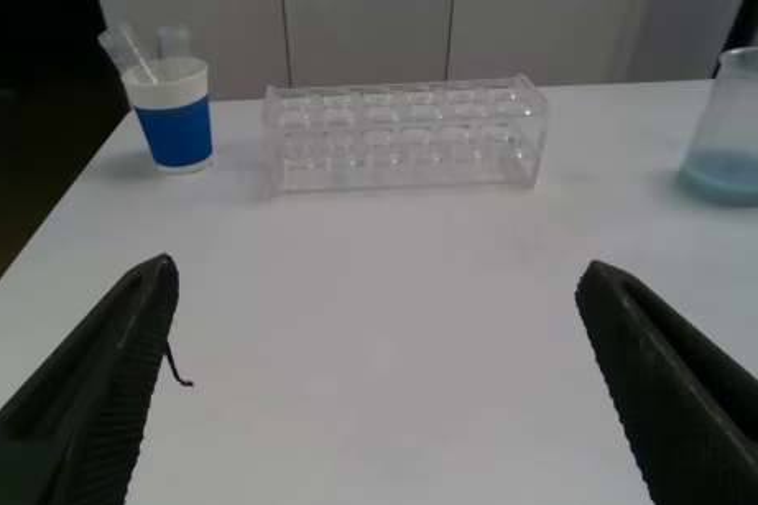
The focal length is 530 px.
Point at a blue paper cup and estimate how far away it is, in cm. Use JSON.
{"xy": [170, 104], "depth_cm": 47.3}
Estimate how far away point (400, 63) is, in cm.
131.1
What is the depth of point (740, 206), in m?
0.433
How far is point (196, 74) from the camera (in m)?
0.506
